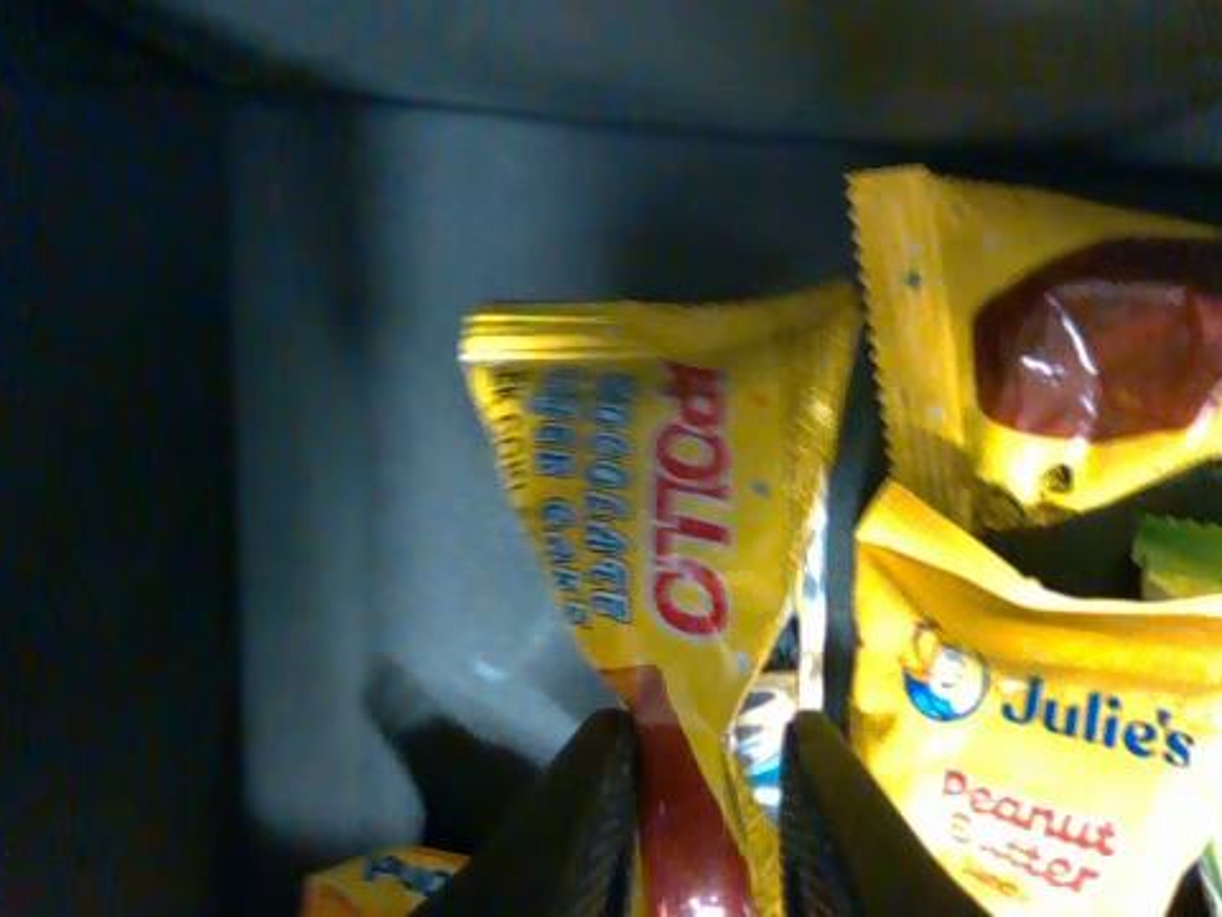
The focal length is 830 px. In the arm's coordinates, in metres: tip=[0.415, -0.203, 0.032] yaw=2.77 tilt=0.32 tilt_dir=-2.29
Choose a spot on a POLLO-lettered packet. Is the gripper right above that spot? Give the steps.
POLLO-lettered packet: at (647, 510)
Where the gripper would land: (695, 753)
Error right in the picture ~ -0.005 m
Error up in the picture ~ 0.027 m
Picture right, in the arm's axes = (cos(yaw), sin(yaw)) = (cos(2.77), sin(2.77)) = (-0.932, 0.363)
Picture up, in the arm's axes = (-sin(yaw), cos(yaw)) = (-0.363, -0.932)
Move = error right * picture right + error up * picture up = -0.005 * (-0.932, 0.363) + 0.027 * (-0.363, -0.932) = (-0.005, -0.027) m
Target = tip + move = (0.415, -0.203) + (-0.005, -0.027) = (0.410, -0.230) m
Distance to move = sqrt((-0.005)**2 + (-0.027)**2) = 0.027 m
Lined up (within 0.02 m)? 0.027 >= 0.02, so no
